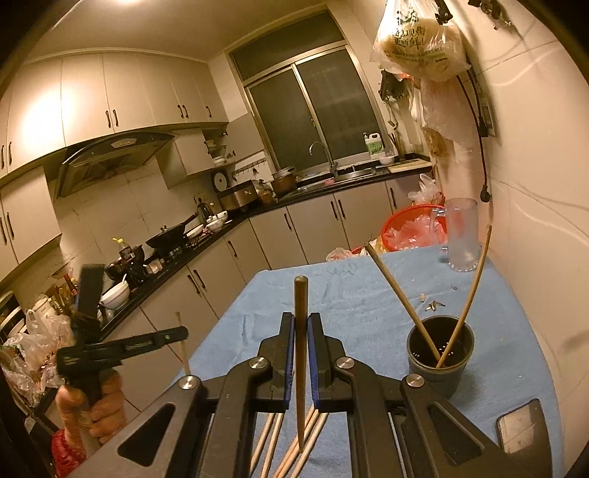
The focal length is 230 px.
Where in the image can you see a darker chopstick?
300,301
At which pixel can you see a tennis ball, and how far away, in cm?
I'd need a view that shows the tennis ball, and this one doesn't.
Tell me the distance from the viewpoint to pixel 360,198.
About 144.6 cm from the camera.
